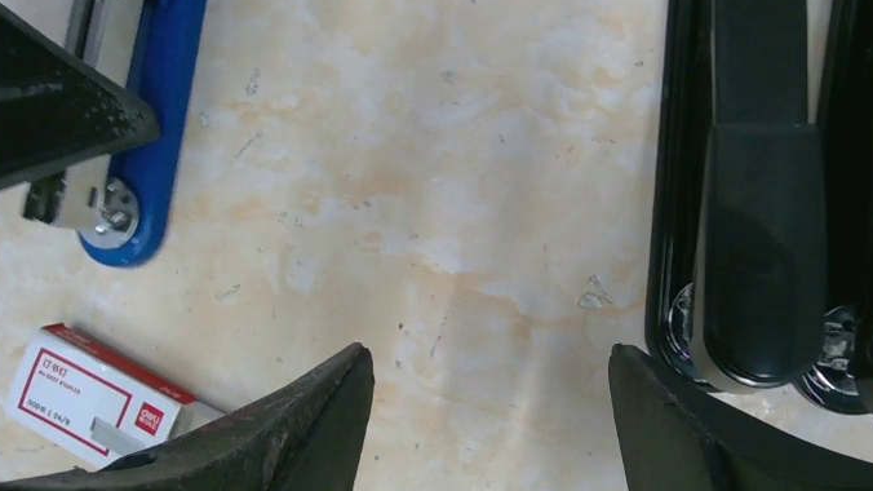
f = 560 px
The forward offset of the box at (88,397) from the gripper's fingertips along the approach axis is 0.022 metres.
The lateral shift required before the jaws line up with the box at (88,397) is 0.158 metres left.
